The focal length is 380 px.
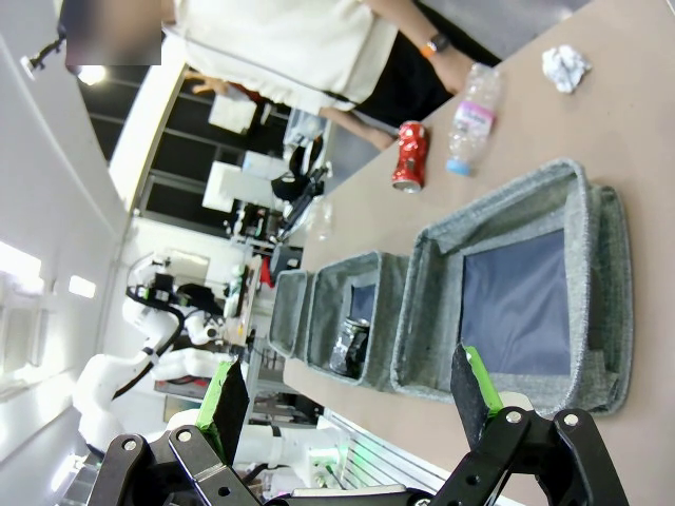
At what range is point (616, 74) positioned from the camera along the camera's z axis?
0.308 metres

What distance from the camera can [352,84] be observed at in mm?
812

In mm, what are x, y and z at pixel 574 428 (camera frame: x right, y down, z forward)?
(64, 45, 83)

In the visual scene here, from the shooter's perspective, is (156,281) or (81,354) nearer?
(156,281)

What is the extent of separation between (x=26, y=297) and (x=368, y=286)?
2.992 metres

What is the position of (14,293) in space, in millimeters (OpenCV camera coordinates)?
(-2380, 228, 2148)

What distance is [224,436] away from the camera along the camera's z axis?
0.372ft

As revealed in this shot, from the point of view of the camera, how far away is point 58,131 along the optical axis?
237.5cm

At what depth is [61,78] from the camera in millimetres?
2145

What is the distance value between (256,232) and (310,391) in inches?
182.51

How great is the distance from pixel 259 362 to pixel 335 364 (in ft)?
5.829

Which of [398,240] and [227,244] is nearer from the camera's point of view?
[398,240]

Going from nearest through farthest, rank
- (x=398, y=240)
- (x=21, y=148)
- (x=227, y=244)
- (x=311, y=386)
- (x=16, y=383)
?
1. (x=398, y=240)
2. (x=311, y=386)
3. (x=21, y=148)
4. (x=16, y=383)
5. (x=227, y=244)

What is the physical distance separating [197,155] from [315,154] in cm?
332.4

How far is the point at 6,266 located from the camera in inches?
78.66

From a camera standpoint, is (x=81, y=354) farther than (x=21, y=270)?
Yes

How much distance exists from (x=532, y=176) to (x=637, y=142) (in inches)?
4.96

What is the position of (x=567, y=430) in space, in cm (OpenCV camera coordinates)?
(6.2, 4.5, 8.3)

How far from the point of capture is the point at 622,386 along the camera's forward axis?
0.256 m

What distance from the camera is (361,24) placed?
69.6cm

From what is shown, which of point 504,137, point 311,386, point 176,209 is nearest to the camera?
point 504,137

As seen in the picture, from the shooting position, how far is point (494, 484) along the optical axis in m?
0.071

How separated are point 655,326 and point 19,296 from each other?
335.2cm
